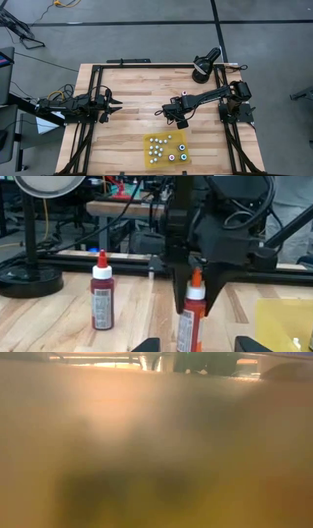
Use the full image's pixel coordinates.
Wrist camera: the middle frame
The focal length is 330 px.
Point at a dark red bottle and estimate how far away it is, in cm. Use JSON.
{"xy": [103, 295], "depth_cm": 48.6}
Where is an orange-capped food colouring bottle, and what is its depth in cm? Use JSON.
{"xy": [189, 322], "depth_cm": 43.2}
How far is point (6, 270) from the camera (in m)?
0.652
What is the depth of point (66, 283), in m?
0.686
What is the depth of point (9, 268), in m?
0.659
